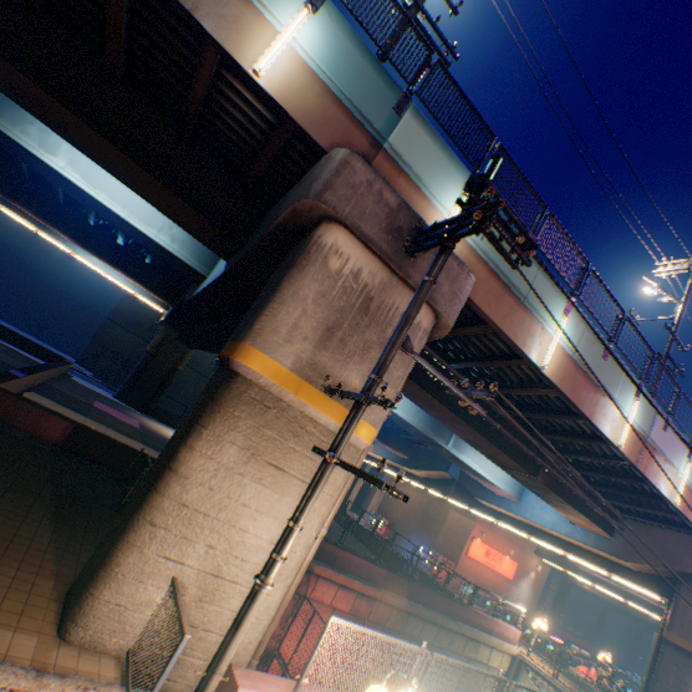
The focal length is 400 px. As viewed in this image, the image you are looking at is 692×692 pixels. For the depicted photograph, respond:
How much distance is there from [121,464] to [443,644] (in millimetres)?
18858

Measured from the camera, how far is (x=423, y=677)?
6346 millimetres

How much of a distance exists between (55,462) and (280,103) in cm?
1166

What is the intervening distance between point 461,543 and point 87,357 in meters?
43.0

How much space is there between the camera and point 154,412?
34.2 metres

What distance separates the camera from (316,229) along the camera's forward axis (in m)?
7.52

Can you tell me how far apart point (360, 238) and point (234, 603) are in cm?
679

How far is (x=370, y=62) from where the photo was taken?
8.68m

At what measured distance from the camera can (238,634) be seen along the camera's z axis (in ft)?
15.8

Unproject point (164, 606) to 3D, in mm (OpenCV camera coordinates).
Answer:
(-2676, 3862, 5799)

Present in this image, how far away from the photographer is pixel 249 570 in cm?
669

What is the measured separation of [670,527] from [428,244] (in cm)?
2038

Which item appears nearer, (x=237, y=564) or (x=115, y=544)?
(x=115, y=544)

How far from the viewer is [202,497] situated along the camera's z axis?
20.8 ft

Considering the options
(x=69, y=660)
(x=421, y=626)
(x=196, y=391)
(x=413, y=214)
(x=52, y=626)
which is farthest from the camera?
(x=196, y=391)

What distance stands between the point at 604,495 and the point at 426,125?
19.1m

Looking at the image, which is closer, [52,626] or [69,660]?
[69,660]

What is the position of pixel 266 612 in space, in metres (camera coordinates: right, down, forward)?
(-1.38, 4.69, 6.85)

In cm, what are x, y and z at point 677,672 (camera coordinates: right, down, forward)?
(1356, 1334, 1563)

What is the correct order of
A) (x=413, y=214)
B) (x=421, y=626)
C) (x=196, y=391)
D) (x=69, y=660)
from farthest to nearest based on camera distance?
1. (x=196, y=391)
2. (x=421, y=626)
3. (x=413, y=214)
4. (x=69, y=660)

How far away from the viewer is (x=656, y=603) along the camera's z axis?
27167 millimetres

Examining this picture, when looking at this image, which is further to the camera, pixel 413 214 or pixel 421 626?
pixel 421 626

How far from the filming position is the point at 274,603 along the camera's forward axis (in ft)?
22.8
